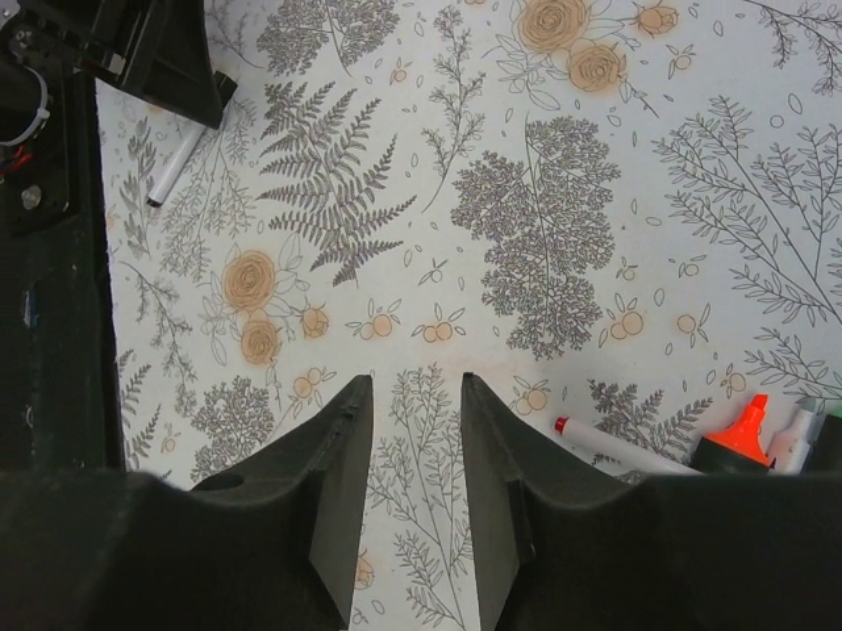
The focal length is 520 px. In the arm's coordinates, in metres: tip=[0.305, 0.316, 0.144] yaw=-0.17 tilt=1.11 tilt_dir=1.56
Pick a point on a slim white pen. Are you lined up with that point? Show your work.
Slim white pen: at (576, 433)
Where the gripper would land if lowered straight down: (493, 408)
Gap right in the picture ≈ 0.041 m
Gap up in the picture ≈ -0.012 m
Picture right, in the arm's axes = (cos(yaw), sin(yaw)) = (cos(-0.17), sin(-0.17)) = (0.986, -0.169)
Picture up, in the arm's axes = (-sin(yaw), cos(yaw)) = (0.169, 0.986)
Move = gap right × picture right + gap up × picture up = 0.041 × (0.986, -0.169) + (-0.012) × (0.169, 0.986) = (0.038, -0.019) m
Target = tip + move = (0.305, 0.316) + (0.038, -0.019) = (0.343, 0.297) m
Length of the move = √(0.038² + (-0.019)²) = 0.042 m
Lined up (within 0.02 m)? 0.042 ≥ 0.02, so no
